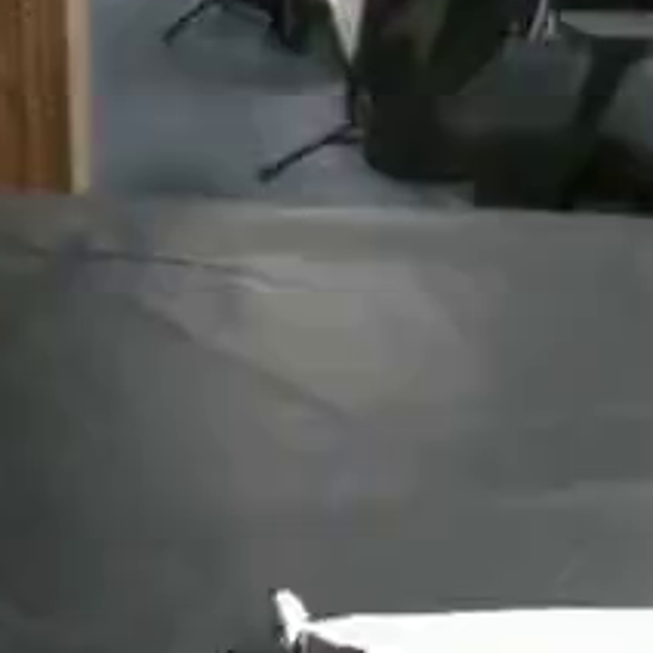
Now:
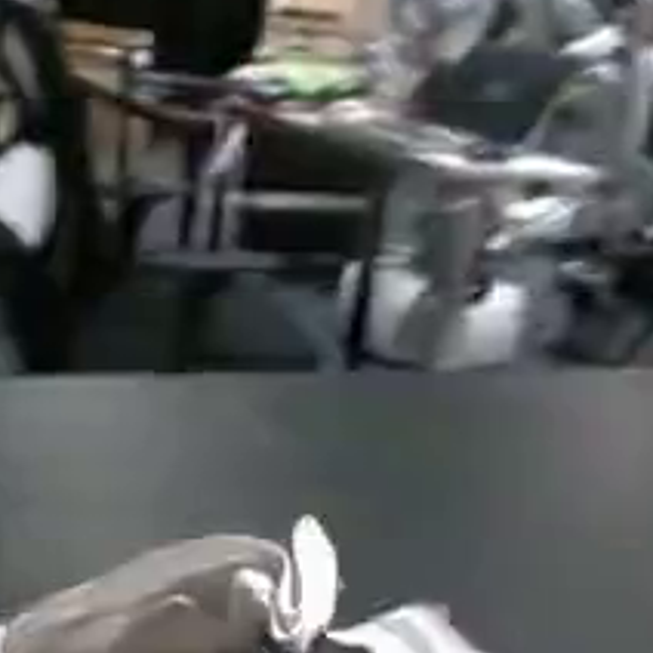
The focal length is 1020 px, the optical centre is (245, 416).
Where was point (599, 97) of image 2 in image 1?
out of view
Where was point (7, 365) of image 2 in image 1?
[299, 125]
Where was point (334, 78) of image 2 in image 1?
out of view
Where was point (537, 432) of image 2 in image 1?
out of view
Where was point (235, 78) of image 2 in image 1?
out of view
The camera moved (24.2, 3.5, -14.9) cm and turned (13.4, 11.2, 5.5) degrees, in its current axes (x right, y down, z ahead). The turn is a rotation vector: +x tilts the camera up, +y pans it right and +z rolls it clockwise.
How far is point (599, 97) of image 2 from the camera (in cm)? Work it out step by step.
Same point in image 1: out of view, so can't triangulate
Depth by eye ≈ 209.8 cm
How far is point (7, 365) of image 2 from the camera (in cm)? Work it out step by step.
Same point in image 1: (299, 125)
Lens distortion: small
Without the rotation = (299, 125) rotated by (-13.4, -11.2, -5.5) degrees = (83, 375)
Parallax in x = 83 - 7 = 76 px
Pixels from centre = 83 - 245 = -162 px
Depth = (focal length * move right - pixels from centre * move ahead) / parallax = (1020 * 24.2 - (-162) * (-14.9)) / 76 = (24684 - 2413.8) / 76 = 22270.2 / 76 = 293.0 cm
